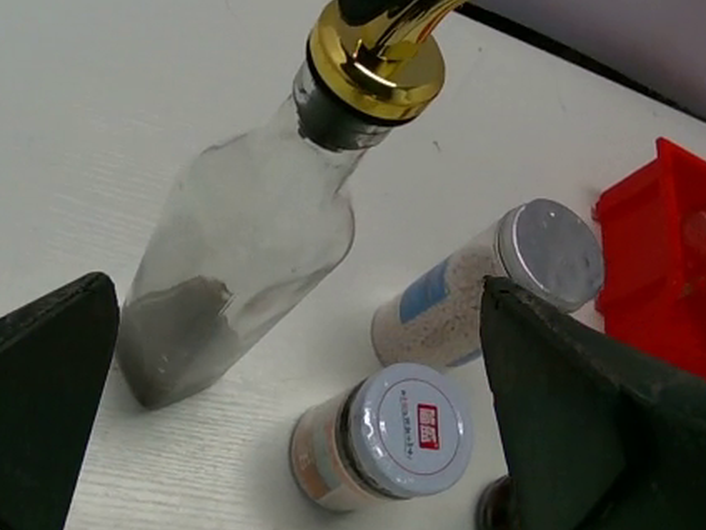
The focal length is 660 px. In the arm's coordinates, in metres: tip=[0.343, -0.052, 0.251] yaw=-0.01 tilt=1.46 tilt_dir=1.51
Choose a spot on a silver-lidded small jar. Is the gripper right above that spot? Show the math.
Silver-lidded small jar: pixel (540, 244)
Going straight down, the gripper lands at: (117, 475)
Error right in the image: about 0.160 m
Error up in the image: about 0.093 m
Image right, in the arm's axes = (cos(yaw), sin(yaw)) = (cos(-0.01), sin(-0.01)) = (1.000, -0.010)
Image up, in the arm's axes = (-sin(yaw), cos(yaw)) = (0.010, 1.000)
Move = error right * image right + error up * image up = 0.160 * (1.000, -0.010) + 0.093 * (0.010, 1.000) = (0.161, 0.091) m
Goal = tip + move = (0.343, -0.052) + (0.161, 0.091) = (0.504, 0.039) m
Distance to move = sqrt(0.161^2 + 0.091^2) = 0.185 m
Lined up (within 0.02 m)? 0.185 >= 0.02, so no
